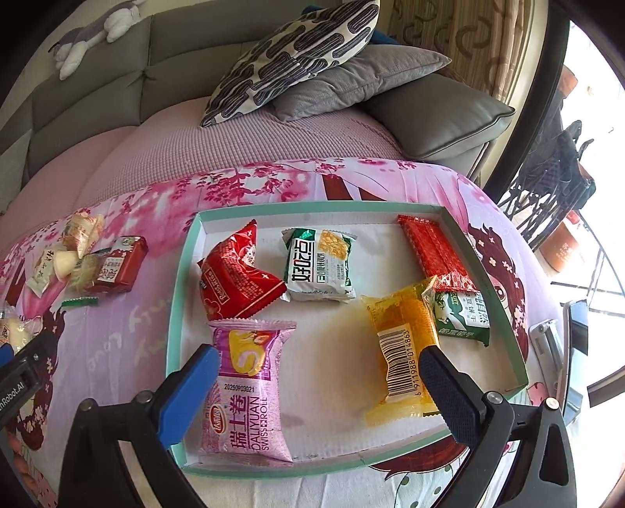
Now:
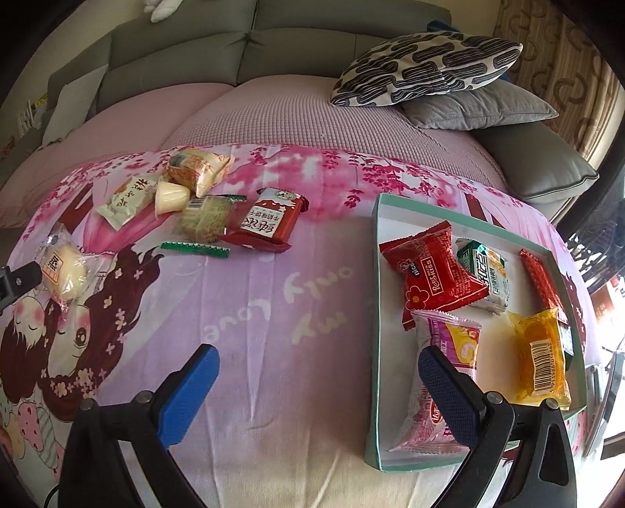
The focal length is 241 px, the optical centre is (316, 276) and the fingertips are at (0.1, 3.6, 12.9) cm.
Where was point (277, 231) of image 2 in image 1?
[117, 275]
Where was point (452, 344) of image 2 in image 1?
[229, 353]
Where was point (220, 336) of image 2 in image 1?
[96, 366]
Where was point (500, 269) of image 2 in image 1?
[337, 251]
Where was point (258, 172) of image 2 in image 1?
[124, 221]
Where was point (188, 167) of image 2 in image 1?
[71, 235]
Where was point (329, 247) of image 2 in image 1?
[163, 276]
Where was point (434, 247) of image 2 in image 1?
[214, 257]
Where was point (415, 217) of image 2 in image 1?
[237, 224]
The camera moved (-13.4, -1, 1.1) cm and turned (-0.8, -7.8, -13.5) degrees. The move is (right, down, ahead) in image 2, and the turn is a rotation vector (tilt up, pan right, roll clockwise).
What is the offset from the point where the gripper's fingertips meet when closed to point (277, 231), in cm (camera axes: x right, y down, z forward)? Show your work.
Match in image 1: (117, 275)
Lens distortion: too large to triangulate
Depth ~ 19.1 cm
Right of the camera = (x - centre x) * depth / focal length = (277 - 316) * 19.1 / 241 = -3.1 cm
Down from the camera = (y - centre y) * depth / focal length = (231 - 276) * 19.1 / 241 = -3.6 cm
Offset = (right, down, depth) - fingertips = (-3.1, -3.6, 19.1) - (0.1, 3.6, 12.9) = (-3.2, -7.2, 6.2) cm
Between the fingers? no
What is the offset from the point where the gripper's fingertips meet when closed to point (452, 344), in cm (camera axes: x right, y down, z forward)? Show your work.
Match in image 1: (229, 353)
Lens distortion: too large to triangulate
Depth ~ 13.5 cm
Right of the camera ~ 8.9 cm
Down from the camera ~ 4.4 cm
Offset = (right, down, depth) - fingertips = (8.9, 4.4, 13.5) - (0.1, 3.6, 12.9) = (8.8, 0.8, 0.6) cm
Between the fingers? no
